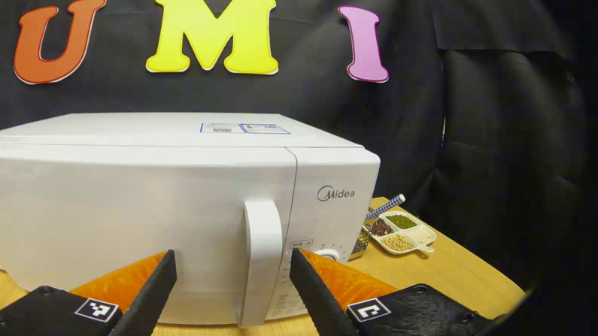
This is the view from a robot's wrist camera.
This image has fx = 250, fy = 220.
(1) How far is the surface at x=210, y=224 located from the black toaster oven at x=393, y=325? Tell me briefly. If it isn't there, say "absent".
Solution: absent
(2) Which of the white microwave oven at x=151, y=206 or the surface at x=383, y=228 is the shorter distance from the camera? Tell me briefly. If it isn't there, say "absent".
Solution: The white microwave oven at x=151, y=206 is closest.
